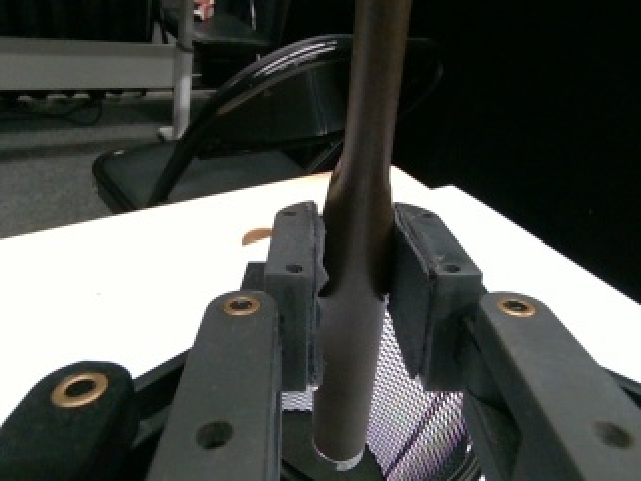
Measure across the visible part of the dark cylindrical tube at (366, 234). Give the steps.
Actual size ≈ 1.5 cm
Endpoints: (325, 231), (391, 236)
Size in pixels = √((391 − 325)² + (236 − 231)²) = 66 px
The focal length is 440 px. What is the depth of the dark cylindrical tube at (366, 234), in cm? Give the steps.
Depth = focal length × actual size / size in pixels = 440 × 1.5 / 66 = 10.0 cm
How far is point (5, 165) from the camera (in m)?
1.375
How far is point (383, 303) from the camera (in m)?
0.107
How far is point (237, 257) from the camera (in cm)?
32.3
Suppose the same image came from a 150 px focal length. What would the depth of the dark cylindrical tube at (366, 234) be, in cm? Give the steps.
Depth = focal length × actual size / size in pixels = 150 × 1.5 / 66 = 3.4 cm
